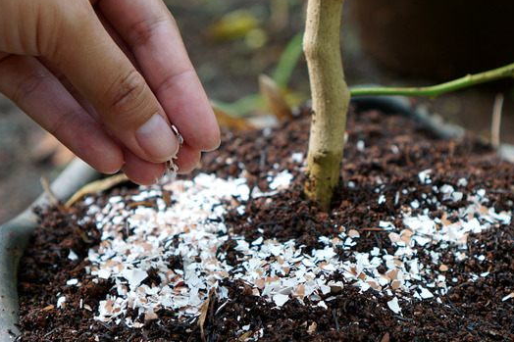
Prompt: Can you tell if the small twig in soil @ <496, 122> is closer to the camera than the spot at pixel <150, 264>?
[A] No
[B] Yes
Response: A

Prompt: Camera distance of the dried brown leaf @ <96, 187>?
[A] 89 mm
[B] 527 mm
[C] 292 mm
[D] 162 mm
Response: C

Prompt: What depth would a depth sensor at the camera report for the plant stem @ <501, 72>?
[A] 78 mm
[B] 252 mm
[C] 140 mm
[D] 43 mm
Response: B

Prompt: I'd like the distance from the camera to the spot at pixel <417, 256>.
[A] 252 mm
[B] 140 mm
[C] 453 mm
Response: A

Prompt: Say whether the spot at pixel <90, 304> is located less than 400 mm from the camera that shot this.
[A] No
[B] Yes
Response: B

Prompt: Judging from the image, how far is the small twig in soil @ <496, 122> from the plant stem @ <501, 72>?
[A] 81 mm
[B] 158 mm
[C] 308 mm
Response: A

Prompt: please estimate depth for the spot at pixel <248, 212>
[A] 267 mm
[B] 755 mm
[C] 377 mm
[D] 534 mm
Response: A

